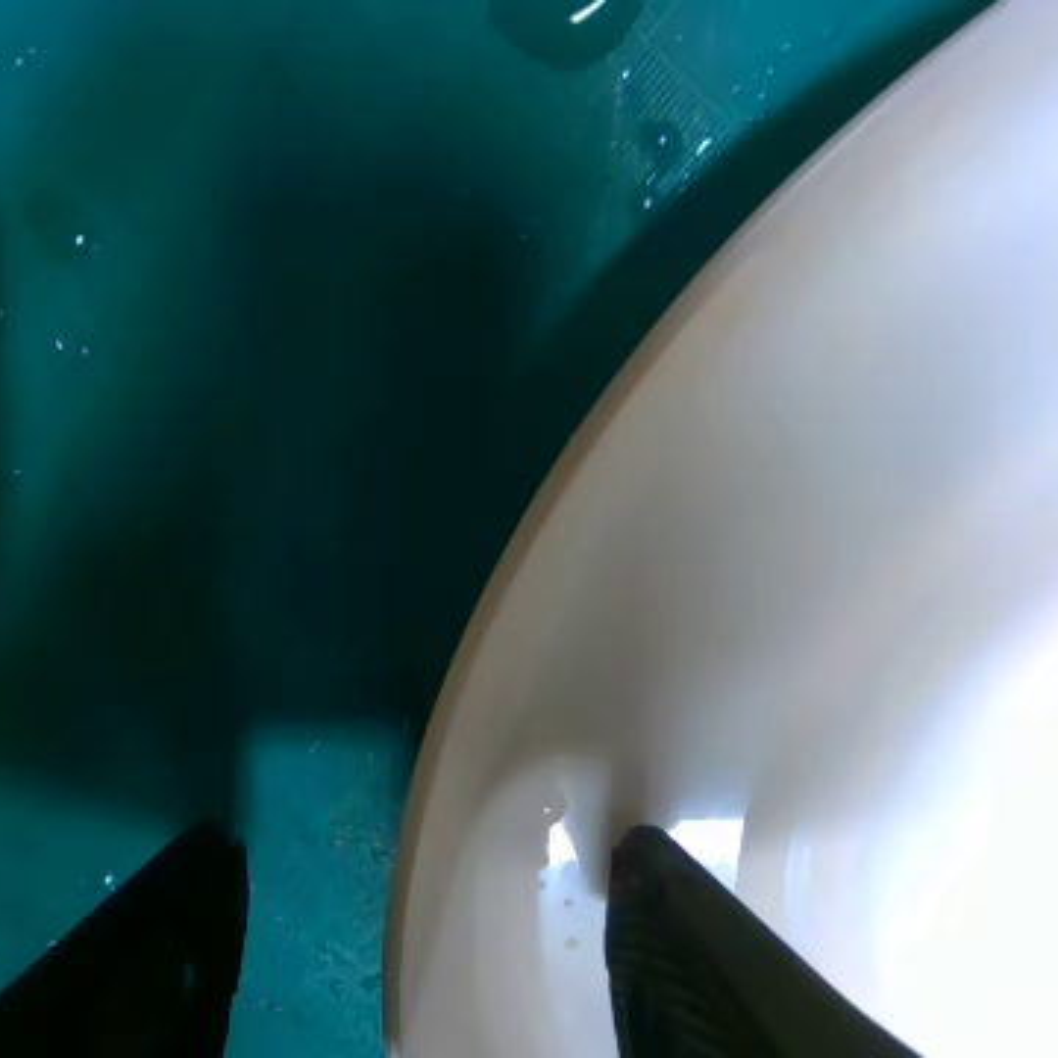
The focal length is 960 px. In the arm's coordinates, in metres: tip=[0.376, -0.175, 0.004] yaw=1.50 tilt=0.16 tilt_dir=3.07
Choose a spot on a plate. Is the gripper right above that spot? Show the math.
Plate: at (915, 633)
Where the gripper would land: (418, 840)
Offset right in the image ≈ 0.051 m
Offset up in the image ≈ 0.023 m
Image right, in the arm's axes = (cos(yaw), sin(yaw)) = (cos(1.50), sin(1.50)) = (0.071, 0.997)
Image up, in the arm's axes = (-sin(yaw), cos(yaw)) = (-0.997, 0.071)
Move = offset right * image right + offset up * image up = 0.051 * (0.071, 0.997) + 0.023 * (-0.997, 0.071) = (-0.019, 0.052) m
Target = tip + move = (0.376, -0.175) + (-0.019, 0.052) = (0.357, -0.123) m
Length of the move = sqrt((-0.019)^2 + 0.052^2) = 0.055 m
Lined up (within 0.02 m)? 0.055 >= 0.02, so no
